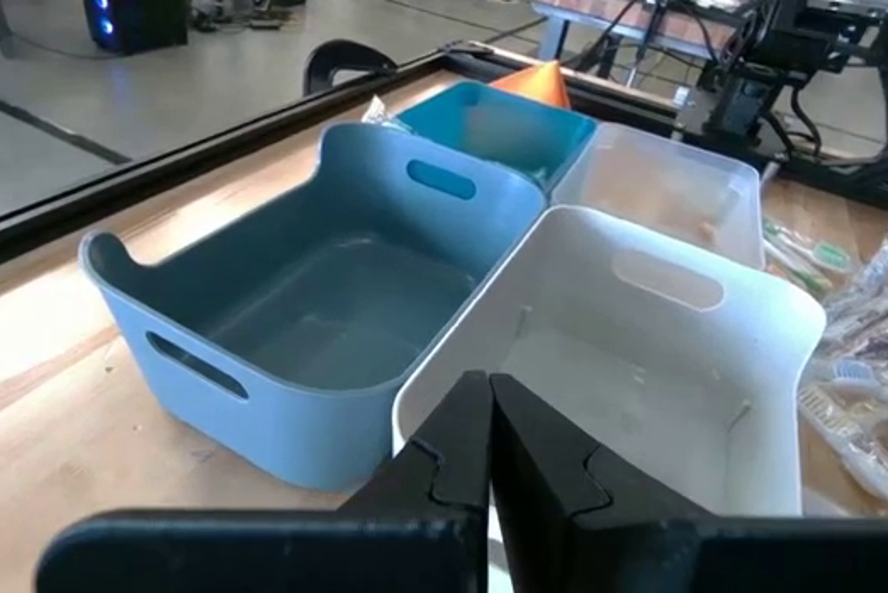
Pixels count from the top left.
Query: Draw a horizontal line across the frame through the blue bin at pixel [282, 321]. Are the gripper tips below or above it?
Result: In the frame, the gripper tips are below the blue bin at pixel [282, 321].
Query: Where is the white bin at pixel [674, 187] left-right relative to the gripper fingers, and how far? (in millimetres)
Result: 195 mm right, approximately.
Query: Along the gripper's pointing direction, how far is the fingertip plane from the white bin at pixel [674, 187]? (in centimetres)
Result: I'd say 38.3 cm.
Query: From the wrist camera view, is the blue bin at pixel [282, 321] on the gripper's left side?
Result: yes
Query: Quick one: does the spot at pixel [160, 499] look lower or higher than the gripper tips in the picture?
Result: The spot at pixel [160, 499] is lower in the picture.
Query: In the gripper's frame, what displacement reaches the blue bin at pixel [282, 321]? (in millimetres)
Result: It's 95 mm left, 55 mm down and 189 mm forward in the gripper's frame.
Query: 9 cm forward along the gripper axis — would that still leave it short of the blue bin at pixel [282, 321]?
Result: yes
